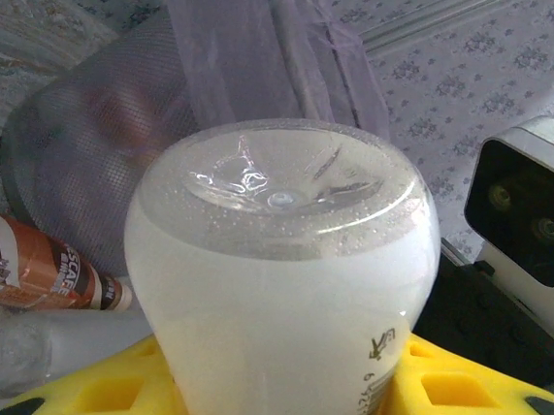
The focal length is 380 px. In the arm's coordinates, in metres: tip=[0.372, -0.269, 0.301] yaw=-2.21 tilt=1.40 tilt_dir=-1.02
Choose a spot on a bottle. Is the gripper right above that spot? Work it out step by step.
Bottle: pixel (14, 266)
Going straight down, the gripper lands at: (279, 358)
Error right in the picture ≈ 0.031 m, after correcting for the viewing angle (in raw pixels, the point is left of the landing spot)
Error up in the picture ≈ 0.105 m
Picture right, in the arm's axes = (cos(yaw), sin(yaw)) = (cos(-2.21), sin(-2.21)) = (-0.597, -0.803)
Picture up, in the arm's axes = (-sin(yaw), cos(yaw)) = (0.803, -0.597)
Move = error right * picture right + error up * picture up = 0.031 * (-0.597, -0.803) + 0.105 * (0.803, -0.597) = (0.066, -0.088) m
New position = tip + move = (0.372, -0.269) + (0.066, -0.088) = (0.438, -0.357) m
Distance to move = sqrt(0.066^2 + (-0.088)^2) = 0.110 m
Lined up (within 0.02 m)? 0.110 >= 0.02, so no
